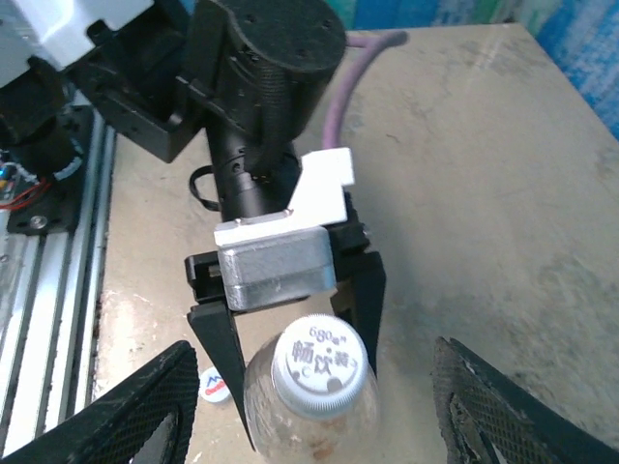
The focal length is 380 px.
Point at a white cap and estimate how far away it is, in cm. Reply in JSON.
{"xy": [319, 369], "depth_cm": 11.4}
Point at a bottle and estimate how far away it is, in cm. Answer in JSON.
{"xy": [312, 413], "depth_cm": 11.1}
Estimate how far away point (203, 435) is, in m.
0.328
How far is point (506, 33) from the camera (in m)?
0.685
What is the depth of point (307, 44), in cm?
16.7
